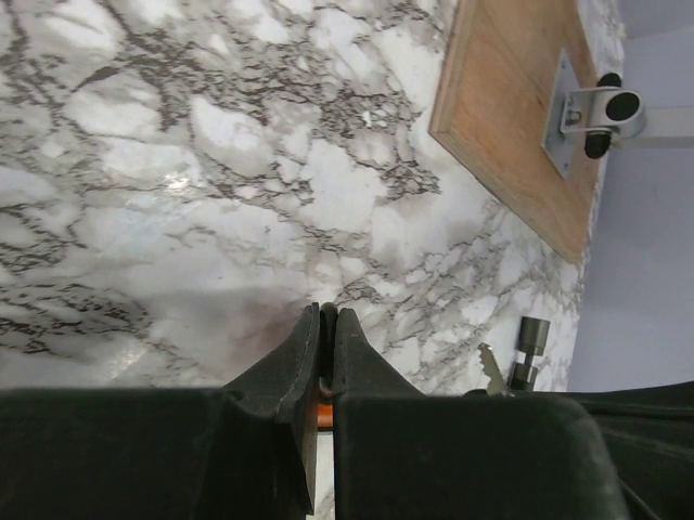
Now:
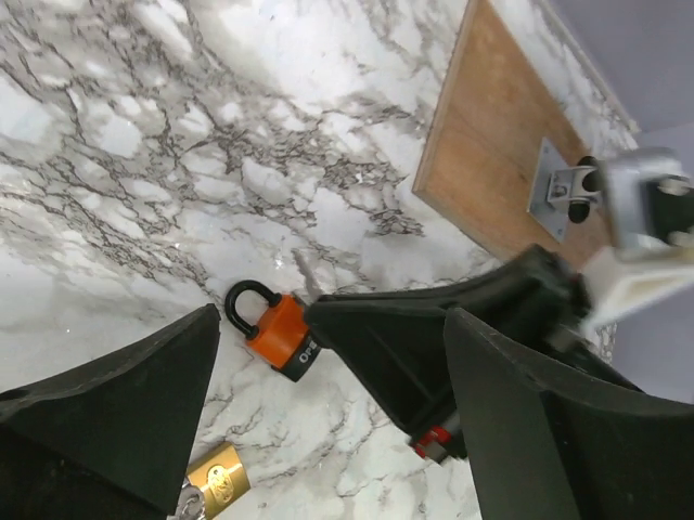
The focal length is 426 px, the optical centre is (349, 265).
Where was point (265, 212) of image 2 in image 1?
[236, 193]
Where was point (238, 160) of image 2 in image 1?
[181, 104]
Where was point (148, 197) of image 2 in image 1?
[3, 198]
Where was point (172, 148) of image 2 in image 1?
[42, 87]
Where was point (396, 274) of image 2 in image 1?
[410, 250]
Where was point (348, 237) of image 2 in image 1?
[355, 211]
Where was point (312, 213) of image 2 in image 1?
[307, 183]
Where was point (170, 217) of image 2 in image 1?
[63, 229]
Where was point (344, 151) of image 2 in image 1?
[346, 76]
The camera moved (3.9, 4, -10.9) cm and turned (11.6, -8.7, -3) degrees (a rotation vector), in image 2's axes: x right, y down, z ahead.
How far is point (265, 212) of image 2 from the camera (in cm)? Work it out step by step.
In image 1: (236, 193)
Lens distortion: small
Corrected for the turn = (236, 193) rotated by (-11.6, 8.7, 3) degrees = (306, 277)
Disparity in y = 277 − 212 = 65 px
Pixels from centre = 277 − 265 = 12 px
Depth = (focal length × move down − pixels from centre × move ahead) ÷ disparity = (426 × 4 − 12 × (-10.9)) ÷ 65 = (1704 − (-130.8)) ÷ 65 = 1834.8 ÷ 65 = 28.2 cm
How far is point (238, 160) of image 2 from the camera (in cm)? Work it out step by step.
In image 1: (181, 104)
Lens distortion: small
Corrected for the turn = (181, 104) rotated by (-11.6, 8.7, 3) degrees = (264, 196)
Disparity in y = 196 − 160 = 36 px
Pixels from centre = 196 − 265 = -69 px
Depth = (focal length × move down − pixels from centre × move ahead) ÷ disparity = (426 × 4 − (-69) × (-10.9)) ÷ 36 = (1704 − 752.1) ÷ 36 = 951.9 ÷ 36 = 26.4 cm
